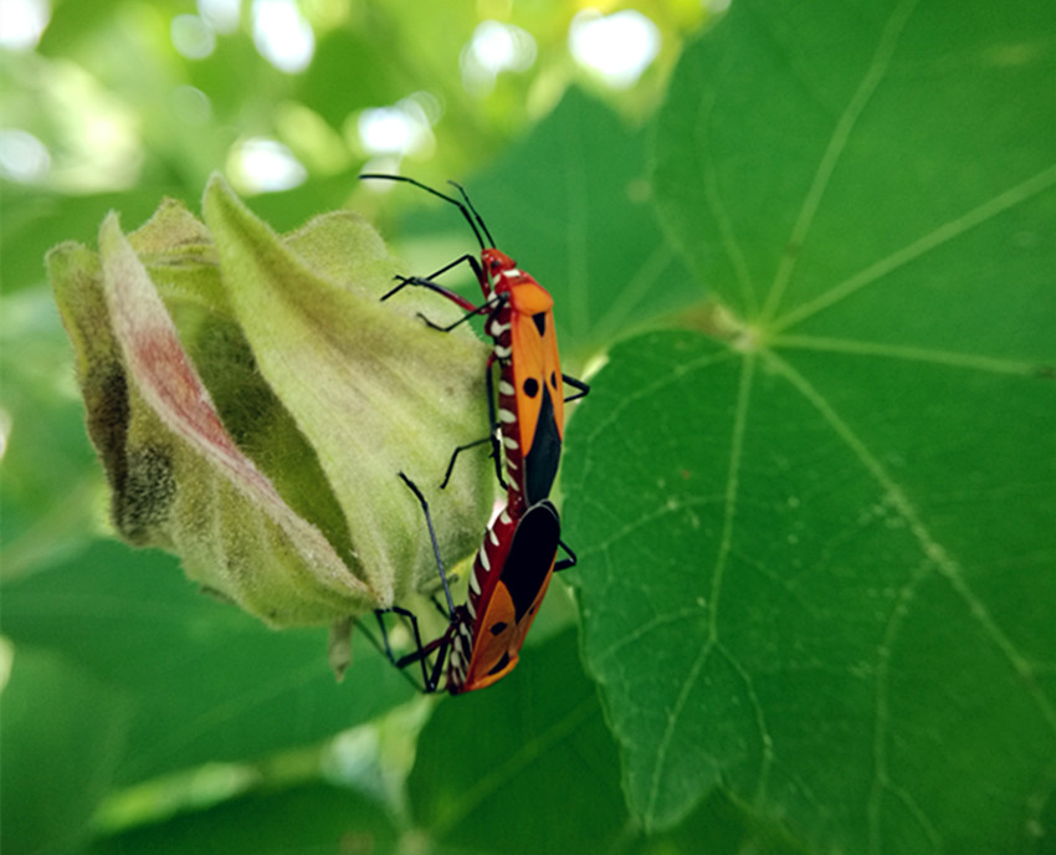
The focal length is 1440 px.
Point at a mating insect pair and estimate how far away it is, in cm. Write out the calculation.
Position in the image: (524, 476)
Edges: (465, 193), (487, 685)
Size in pixels = √((487 - 465)² + (685 - 193)²) = 492 px
Actual size ≈ 3.0 cm
Distance from the camera = focal length · actual size / size in pixels = 1440 · 3.0 / 492 = 8.8 cm
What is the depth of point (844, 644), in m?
0.088
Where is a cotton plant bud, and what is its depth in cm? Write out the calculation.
Position in the image: (275, 405)
Edges: (100, 237), (450, 562)
Size in pixels = √((450 - 100)² + (562 - 237)²) = 478 px
Actual size ≈ 2.5 cm
Distance from the camera = focal length · actual size / size in pixels = 1440 · 2.5 / 478 = 7.5 cm
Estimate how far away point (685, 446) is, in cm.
9.2
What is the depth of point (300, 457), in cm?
7.7
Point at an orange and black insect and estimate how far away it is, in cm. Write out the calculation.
Position in the image: (514, 358)
Edges: (457, 184), (547, 495)
Size in pixels = √((547 - 457)² + (495 - 184)²) = 324 px
Actual size ≈ 2.0 cm
Distance from the camera = focal length · actual size / size in pixels = 1440 · 2.0 / 324 = 8.9 cm
